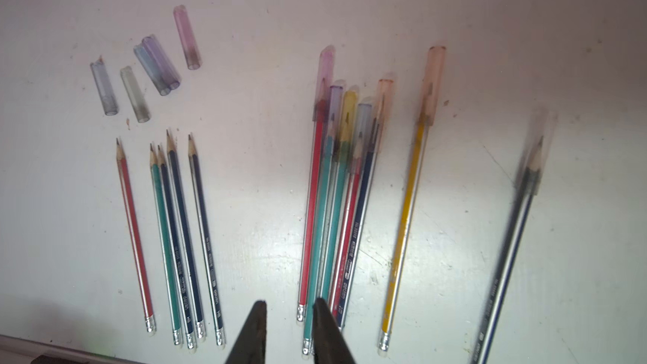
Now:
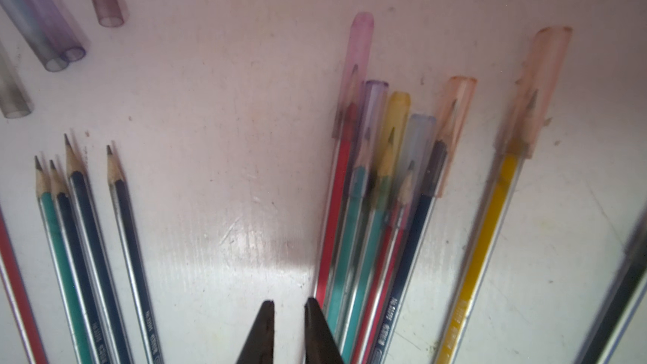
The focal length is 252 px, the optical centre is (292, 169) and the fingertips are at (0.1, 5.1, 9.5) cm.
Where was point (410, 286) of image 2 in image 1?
[367, 215]
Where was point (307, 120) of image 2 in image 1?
[298, 112]
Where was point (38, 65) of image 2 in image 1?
[156, 92]
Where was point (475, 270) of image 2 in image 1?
[407, 205]
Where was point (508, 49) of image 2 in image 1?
[412, 61]
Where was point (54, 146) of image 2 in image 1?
[160, 137]
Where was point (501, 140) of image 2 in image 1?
[416, 116]
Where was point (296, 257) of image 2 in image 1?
[296, 199]
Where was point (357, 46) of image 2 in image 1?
[324, 67]
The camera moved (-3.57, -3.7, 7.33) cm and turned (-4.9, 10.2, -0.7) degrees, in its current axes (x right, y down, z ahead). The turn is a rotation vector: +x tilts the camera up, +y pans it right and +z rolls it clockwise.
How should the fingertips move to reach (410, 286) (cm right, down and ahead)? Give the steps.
Match in image 1: (367, 215)
Lens distortion: small
Without the rotation = (367, 215) rotated by (4.9, -10.2, 0.7) degrees = (319, 192)
Parallax in y = 192 - 286 = -94 px
Pixels from centre = 192 - 169 = 23 px
Depth = (focal length · move down - pixels from centre · move ahead) / parallax = (252 · (-3.7) - 23 · 7.33) / (-94) = (-932.4 - 168.59) / (-94) = -1100.99 / (-94) = 11.7 cm
Right of the camera ≈ 5.5 cm
Down from the camera ≈ 5.1 cm
Offset = (right, down, depth) - fingertips = (5.5, 5.1, 11.7) - (0.1, 5.1, 9.5) = (5.4, 0.0, 2.2) cm
Between the fingers? no
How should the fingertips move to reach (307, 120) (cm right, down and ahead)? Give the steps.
Match in image 1: (298, 112)
Lens distortion: small
Without the rotation = (298, 112) rotated by (4.9, -10.2, 0.7) degrees = (253, 88)
Parallax in x = 253 - 307 = -54 px
Pixels from centre = 253 - 292 = -39 px
Depth = (focal length · move right - pixels from centre · move ahead) / parallax = (252 · (-3.57) - (-39) · 7.33) / (-54) = (-899.64 - (-285.87)) / (-54) = -613.77 / (-54) = 11.4 cm
Right of the camera = (x - centre x) · depth / focal length = (307 - 292) · 11.4 / 252 = 0.7 cm
Down from the camera = (y - centre y) · depth / focal length = (120 - 169) · 11.4 / 252 = -2.2 cm
Offset = (right, down, depth) - fingertips = (0.7, -2.2, 11.4) - (0.1, 5.1, 9.5) = (0.6, -7.3, 1.9) cm
Between the fingers? no
